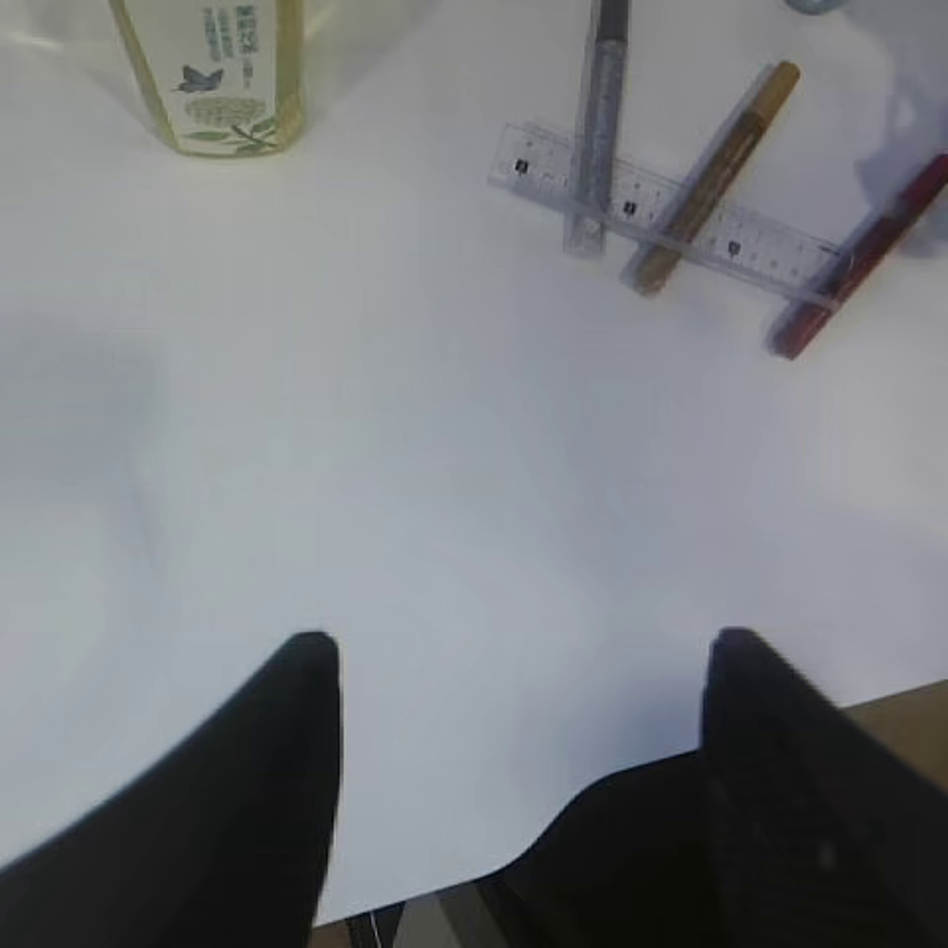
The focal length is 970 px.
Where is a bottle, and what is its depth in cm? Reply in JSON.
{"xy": [218, 64], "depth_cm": 32.0}
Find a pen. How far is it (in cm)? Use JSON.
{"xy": [875, 241], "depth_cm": 44.9}
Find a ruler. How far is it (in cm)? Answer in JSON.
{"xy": [745, 245], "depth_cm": 44.0}
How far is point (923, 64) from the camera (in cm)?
47.3
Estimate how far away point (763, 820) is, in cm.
9.6
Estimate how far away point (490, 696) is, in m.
0.402
